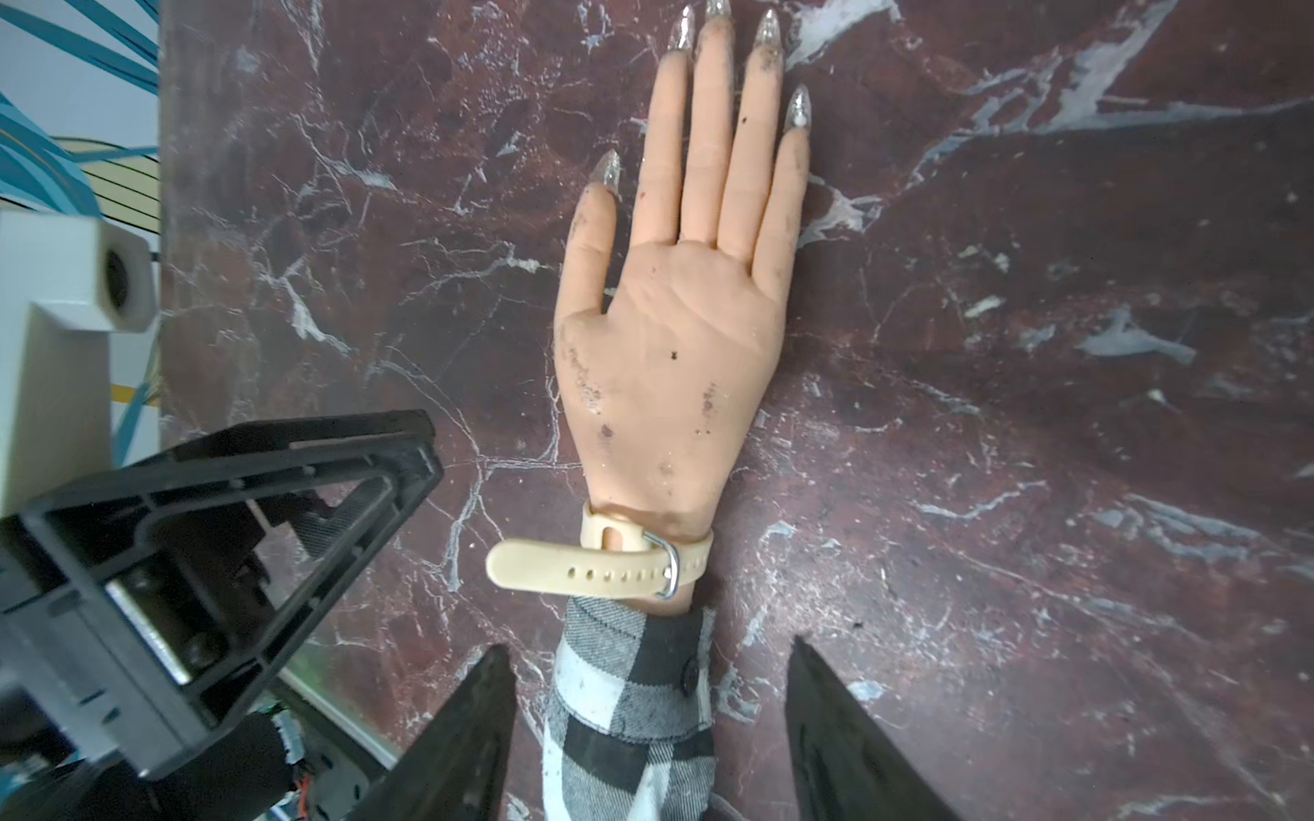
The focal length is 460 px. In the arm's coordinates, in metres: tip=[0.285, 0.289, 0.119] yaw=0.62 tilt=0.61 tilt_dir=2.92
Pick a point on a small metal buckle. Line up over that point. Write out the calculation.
Small metal buckle: at (673, 583)
Where the gripper would land: (758, 529)
Offset right in the image ≈ -0.019 m
Offset up in the image ≈ -0.008 m
Image right, in the arm's axes = (cos(yaw), sin(yaw)) = (cos(0.62), sin(0.62)) = (0.814, 0.581)
Image up, in the arm's axes = (-sin(yaw), cos(yaw)) = (-0.581, 0.814)
Move = offset right × image right + offset up × image up = -0.019 × (0.814, 0.581) + (-0.008) × (-0.581, 0.814) = (-0.011, -0.018) m
Goal = tip + move = (0.285, 0.289) + (-0.011, -0.018) = (0.274, 0.271) m
Distance to move = √((-0.011)² + (-0.018)²) = 0.021 m
Lined up already (within 0.02 m)? 0.021 ≥ 0.02, so no
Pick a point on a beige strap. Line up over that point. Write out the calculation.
Beige strap: at (527, 566)
Where the gripper would land: (758, 529)
Offset right in the image ≈ -0.050 m
Offset up in the image ≈ 0.005 m, after correcting for the viewing angle (in raw pixels, the point is below the landing spot)
Image right, in the arm's axes = (cos(yaw), sin(yaw)) = (cos(0.62), sin(0.62)) = (0.814, 0.581)
Image up, in the arm's axes = (-sin(yaw), cos(yaw)) = (-0.581, 0.814)
Move = offset right × image right + offset up × image up = -0.050 × (0.814, 0.581) + 0.005 × (-0.581, 0.814) = (-0.044, -0.025) m
Goal = tip + move = (0.285, 0.289) + (-0.044, -0.025) = (0.241, 0.264) m
Distance to move = √((-0.044)² + (-0.025)²) = 0.051 m
Lined up already (within 0.02 m)? 0.051 ≥ 0.02, so no
